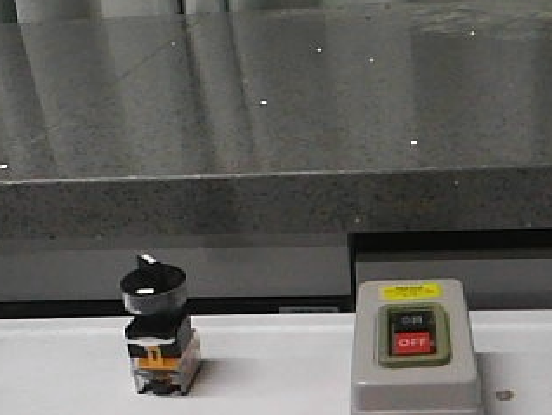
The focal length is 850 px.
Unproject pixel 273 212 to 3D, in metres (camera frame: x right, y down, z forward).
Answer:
(-0.002, 0.003, 0.510)

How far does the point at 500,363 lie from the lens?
464 mm

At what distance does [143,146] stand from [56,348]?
5.72 inches

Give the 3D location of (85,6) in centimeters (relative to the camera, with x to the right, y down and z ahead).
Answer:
(-25.4, -26.8, 118.5)

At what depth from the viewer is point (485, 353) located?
18.71 inches

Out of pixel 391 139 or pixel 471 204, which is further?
pixel 391 139

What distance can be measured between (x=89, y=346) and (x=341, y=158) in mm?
192

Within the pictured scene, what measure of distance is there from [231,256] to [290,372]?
0.095 metres

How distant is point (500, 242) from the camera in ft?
1.707

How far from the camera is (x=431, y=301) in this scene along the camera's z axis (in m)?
0.432

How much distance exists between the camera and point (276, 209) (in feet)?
1.669

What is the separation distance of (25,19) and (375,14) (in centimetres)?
46.9

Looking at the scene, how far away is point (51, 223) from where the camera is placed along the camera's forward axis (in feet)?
1.743

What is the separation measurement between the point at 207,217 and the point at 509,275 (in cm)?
18.8

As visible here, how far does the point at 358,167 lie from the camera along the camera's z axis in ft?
1.645

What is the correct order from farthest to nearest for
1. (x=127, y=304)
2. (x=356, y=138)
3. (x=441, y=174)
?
(x=356, y=138) → (x=441, y=174) → (x=127, y=304)

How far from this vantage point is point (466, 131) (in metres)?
0.550

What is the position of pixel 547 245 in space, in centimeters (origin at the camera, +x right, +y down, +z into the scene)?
(16.5, 2.3, 51.5)

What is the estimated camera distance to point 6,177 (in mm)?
538

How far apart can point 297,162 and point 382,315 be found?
5.21 inches

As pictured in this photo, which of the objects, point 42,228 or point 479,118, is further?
point 479,118

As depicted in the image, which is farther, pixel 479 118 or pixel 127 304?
pixel 479 118

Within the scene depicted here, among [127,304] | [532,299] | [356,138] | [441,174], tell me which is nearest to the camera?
[127,304]
